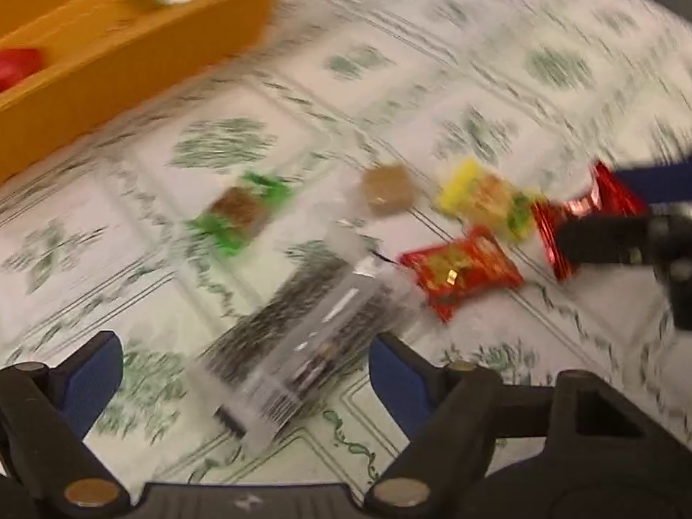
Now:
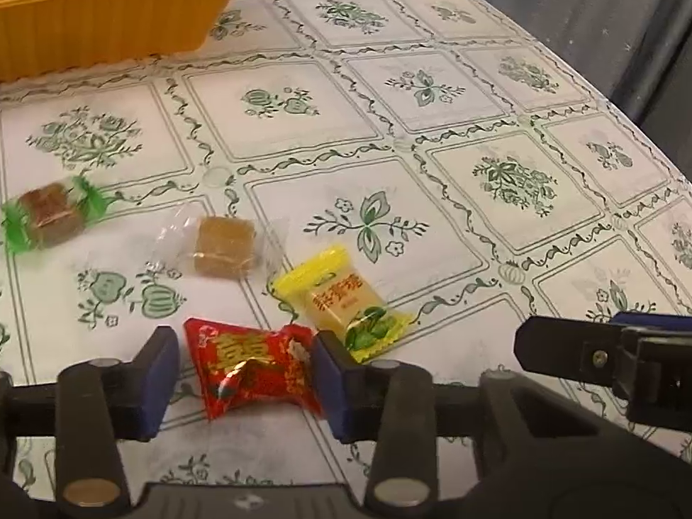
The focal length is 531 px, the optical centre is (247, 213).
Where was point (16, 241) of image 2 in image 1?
[229, 245]
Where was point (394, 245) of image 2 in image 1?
[500, 145]
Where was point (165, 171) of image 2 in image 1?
[306, 148]
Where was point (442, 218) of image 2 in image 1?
[522, 113]
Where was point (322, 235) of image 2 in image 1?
[448, 155]
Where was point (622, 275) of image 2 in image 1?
[662, 117]
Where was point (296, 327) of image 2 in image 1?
[477, 228]
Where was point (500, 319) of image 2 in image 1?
hidden
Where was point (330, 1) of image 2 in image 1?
out of view
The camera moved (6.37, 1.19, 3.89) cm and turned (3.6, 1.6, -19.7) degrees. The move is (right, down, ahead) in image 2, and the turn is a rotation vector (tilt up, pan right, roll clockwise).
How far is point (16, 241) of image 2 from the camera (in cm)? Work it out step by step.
Match in image 1: (229, 245)
Lens distortion: too large to triangulate
Estimated depth ≈ 18.0 cm
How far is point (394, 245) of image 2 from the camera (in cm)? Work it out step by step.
Match in image 1: (500, 145)
Lens distortion: too large to triangulate
Estimated depth ≈ 21.4 cm
